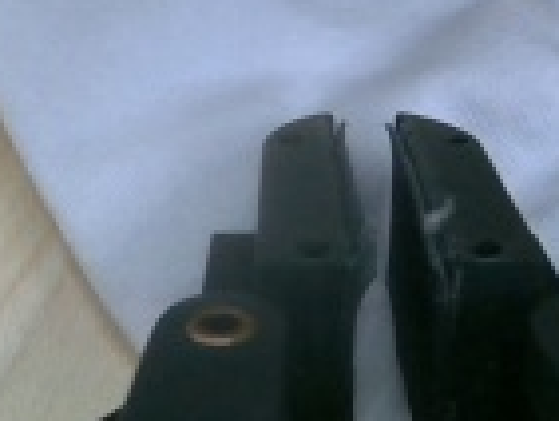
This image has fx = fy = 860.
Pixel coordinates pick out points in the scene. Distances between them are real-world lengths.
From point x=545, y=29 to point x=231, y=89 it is 1.8in.
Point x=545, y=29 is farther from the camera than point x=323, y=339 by 1.8in.
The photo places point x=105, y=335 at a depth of 4.0in.
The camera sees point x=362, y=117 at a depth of 4.2in.
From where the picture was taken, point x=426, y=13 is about 4.7in away.
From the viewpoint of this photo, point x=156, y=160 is 4.0in away.
